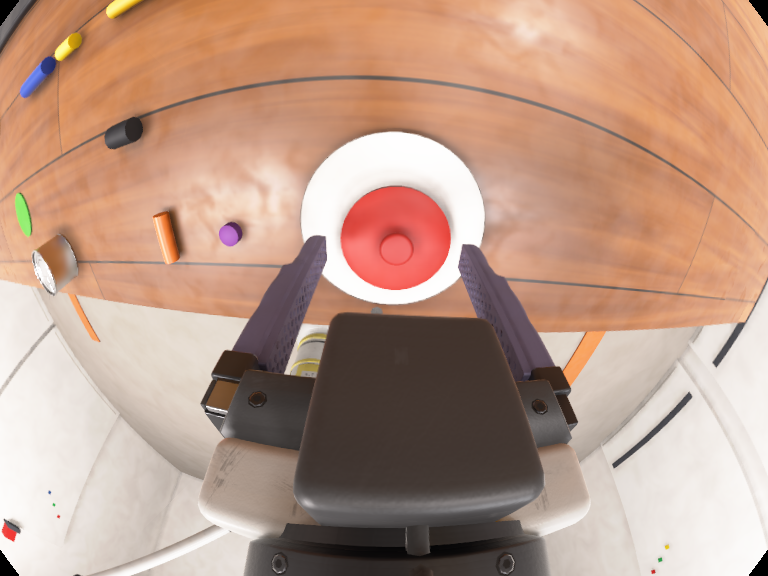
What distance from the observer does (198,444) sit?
2374 millimetres

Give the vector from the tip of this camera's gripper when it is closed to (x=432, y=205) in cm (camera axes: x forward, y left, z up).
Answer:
(0.7, -2.5, 3.1)

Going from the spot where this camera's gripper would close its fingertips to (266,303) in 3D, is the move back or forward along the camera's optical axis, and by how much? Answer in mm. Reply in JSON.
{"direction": "back", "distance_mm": 64}

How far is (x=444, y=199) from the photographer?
0.18 m

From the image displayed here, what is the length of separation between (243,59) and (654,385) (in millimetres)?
3413

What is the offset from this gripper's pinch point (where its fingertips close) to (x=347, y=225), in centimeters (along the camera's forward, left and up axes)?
(1.4, 3.0, 1.9)

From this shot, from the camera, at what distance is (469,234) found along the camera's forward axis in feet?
0.62

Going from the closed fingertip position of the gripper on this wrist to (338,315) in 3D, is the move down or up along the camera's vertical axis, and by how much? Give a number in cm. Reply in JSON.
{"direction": "down", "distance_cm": 2.7}

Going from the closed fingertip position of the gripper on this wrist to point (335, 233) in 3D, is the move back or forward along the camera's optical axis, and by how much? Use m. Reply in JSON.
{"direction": "forward", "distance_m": 0.026}

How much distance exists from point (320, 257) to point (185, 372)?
207.1 centimetres

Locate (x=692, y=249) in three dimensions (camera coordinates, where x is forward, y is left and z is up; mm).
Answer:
(187, -373, 47)

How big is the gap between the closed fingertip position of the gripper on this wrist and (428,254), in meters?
0.03

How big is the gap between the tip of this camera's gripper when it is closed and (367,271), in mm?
36

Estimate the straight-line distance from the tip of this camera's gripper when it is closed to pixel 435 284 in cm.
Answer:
6.0

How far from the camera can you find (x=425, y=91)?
0.14 meters

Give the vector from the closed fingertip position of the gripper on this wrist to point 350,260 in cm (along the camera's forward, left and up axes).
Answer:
(2.7, 2.9, -0.3)

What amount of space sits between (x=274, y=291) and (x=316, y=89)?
13.2cm

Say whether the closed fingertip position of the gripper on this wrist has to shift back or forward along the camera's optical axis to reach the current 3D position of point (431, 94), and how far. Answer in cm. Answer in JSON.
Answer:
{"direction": "back", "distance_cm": 2.2}

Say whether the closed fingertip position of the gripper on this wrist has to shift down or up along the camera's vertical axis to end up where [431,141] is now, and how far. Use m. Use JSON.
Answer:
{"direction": "up", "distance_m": 0.068}

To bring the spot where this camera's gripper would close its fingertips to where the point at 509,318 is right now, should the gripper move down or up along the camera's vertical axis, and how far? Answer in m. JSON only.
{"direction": "down", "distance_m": 0.034}
